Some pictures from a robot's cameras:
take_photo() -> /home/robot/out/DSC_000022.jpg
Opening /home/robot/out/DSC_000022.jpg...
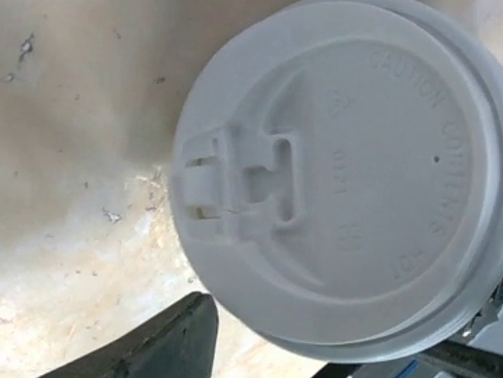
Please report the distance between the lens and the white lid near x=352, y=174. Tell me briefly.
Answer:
Somewhere near 13.4cm.
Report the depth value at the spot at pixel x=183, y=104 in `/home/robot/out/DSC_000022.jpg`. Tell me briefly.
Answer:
The camera is 16.7cm from the spot at pixel x=183, y=104 in `/home/robot/out/DSC_000022.jpg`.
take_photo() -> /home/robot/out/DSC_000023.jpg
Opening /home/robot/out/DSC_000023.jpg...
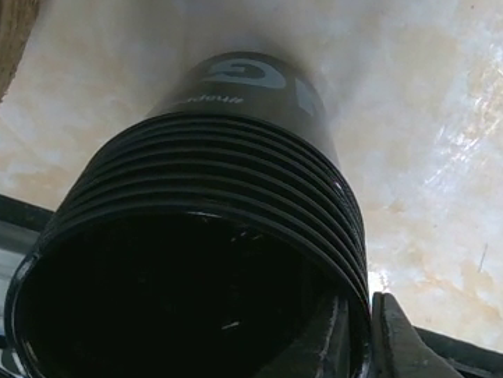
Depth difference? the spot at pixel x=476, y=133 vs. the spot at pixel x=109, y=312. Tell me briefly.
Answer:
Roughly 7.7cm.
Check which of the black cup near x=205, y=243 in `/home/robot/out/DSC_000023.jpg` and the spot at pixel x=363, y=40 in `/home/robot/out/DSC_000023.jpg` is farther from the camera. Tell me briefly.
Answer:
The spot at pixel x=363, y=40 in `/home/robot/out/DSC_000023.jpg` is more distant.
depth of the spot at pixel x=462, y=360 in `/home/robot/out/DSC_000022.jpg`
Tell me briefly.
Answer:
Depth: 16.9cm.
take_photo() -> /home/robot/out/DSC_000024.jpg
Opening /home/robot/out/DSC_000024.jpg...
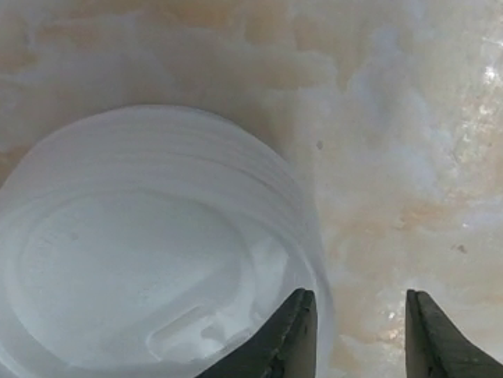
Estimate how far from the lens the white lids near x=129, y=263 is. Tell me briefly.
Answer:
The depth is 17.0cm.
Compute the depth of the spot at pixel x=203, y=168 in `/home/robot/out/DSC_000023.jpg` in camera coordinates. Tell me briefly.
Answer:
14.8cm.
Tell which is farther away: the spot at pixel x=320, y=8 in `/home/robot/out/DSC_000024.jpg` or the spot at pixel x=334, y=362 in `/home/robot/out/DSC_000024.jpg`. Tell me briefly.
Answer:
The spot at pixel x=334, y=362 in `/home/robot/out/DSC_000024.jpg` is further away.
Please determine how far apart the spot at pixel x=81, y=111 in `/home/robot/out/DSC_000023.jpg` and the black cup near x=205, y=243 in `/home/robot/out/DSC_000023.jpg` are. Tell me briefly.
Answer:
It comes to 10.5cm.
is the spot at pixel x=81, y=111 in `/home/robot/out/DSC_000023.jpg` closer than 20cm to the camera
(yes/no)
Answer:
no
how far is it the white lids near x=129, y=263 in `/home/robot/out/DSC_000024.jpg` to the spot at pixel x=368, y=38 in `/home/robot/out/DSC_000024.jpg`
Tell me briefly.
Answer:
Around 8.9cm, point to point.
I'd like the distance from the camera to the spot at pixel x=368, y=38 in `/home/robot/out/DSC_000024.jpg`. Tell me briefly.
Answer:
Close to 16.4cm.
